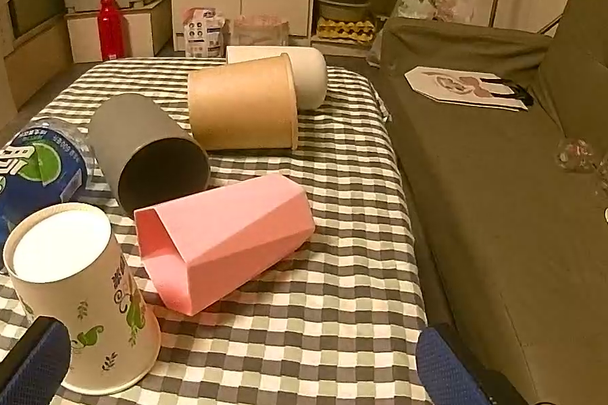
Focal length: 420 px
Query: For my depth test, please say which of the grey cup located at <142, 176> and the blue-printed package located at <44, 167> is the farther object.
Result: The grey cup
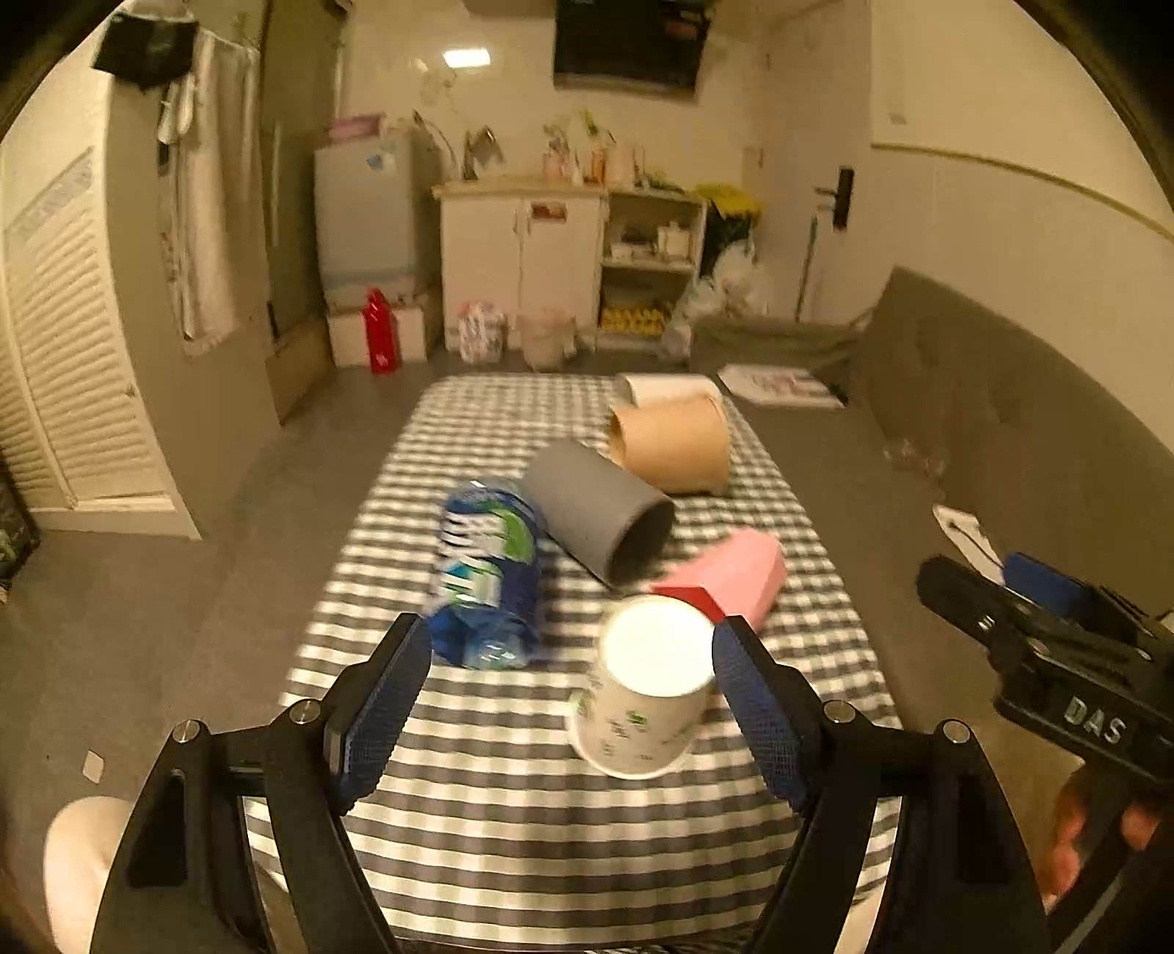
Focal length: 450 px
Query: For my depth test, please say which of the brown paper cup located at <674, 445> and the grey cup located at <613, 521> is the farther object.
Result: The brown paper cup
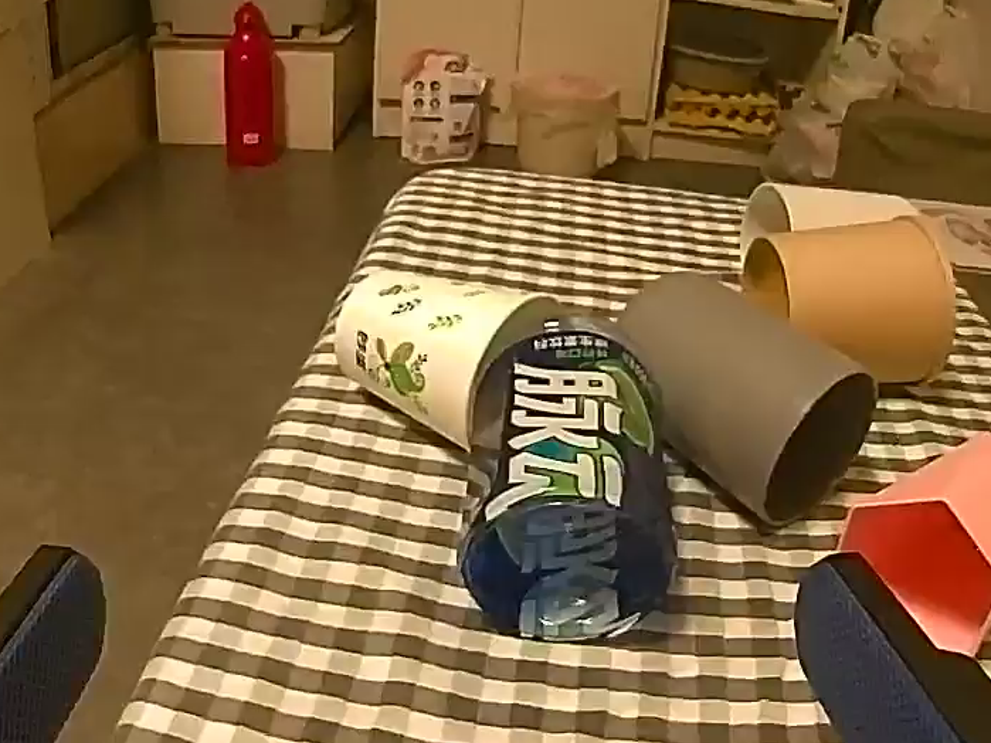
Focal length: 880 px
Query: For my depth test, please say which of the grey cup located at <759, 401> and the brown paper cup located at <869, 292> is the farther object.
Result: The brown paper cup
